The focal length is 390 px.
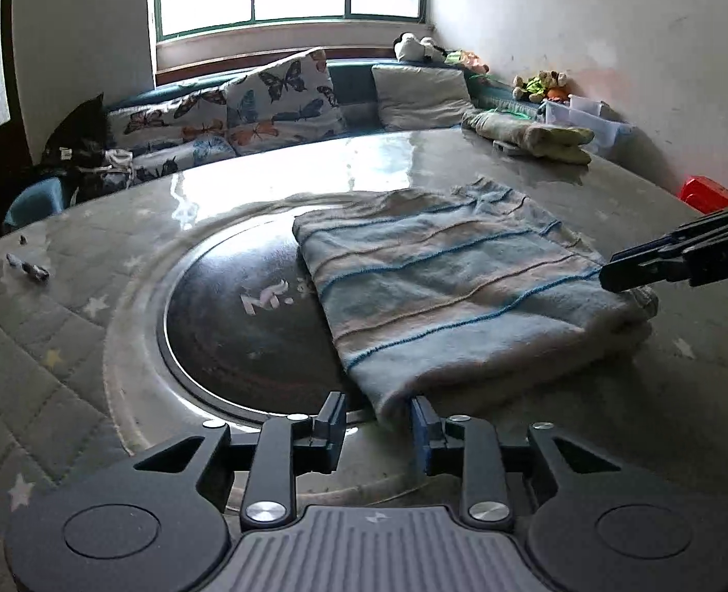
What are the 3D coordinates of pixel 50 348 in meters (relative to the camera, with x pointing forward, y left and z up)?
(0.214, 0.236, -0.037)

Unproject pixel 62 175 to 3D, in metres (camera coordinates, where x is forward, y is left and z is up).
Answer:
(1.064, 1.141, 0.459)

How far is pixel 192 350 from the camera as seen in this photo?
22.2 centimetres

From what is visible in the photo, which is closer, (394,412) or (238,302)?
(394,412)

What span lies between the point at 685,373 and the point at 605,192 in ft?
1.101

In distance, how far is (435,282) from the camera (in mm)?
236

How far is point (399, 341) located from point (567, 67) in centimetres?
229.0

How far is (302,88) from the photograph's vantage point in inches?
66.63

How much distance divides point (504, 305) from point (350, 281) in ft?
0.310

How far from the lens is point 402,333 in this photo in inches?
7.91

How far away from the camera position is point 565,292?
0.676 feet

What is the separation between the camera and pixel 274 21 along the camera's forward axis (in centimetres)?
216.5

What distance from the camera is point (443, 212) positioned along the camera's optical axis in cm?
30.4

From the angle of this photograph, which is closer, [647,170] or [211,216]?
[211,216]

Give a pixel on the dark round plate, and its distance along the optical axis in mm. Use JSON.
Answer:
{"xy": [231, 318], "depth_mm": 244}

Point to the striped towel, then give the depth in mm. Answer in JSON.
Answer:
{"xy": [442, 287], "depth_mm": 233}

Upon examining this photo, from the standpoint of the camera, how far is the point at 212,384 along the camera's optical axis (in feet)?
0.658

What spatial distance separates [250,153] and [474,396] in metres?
1.656

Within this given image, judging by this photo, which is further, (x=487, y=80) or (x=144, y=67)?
(x=487, y=80)
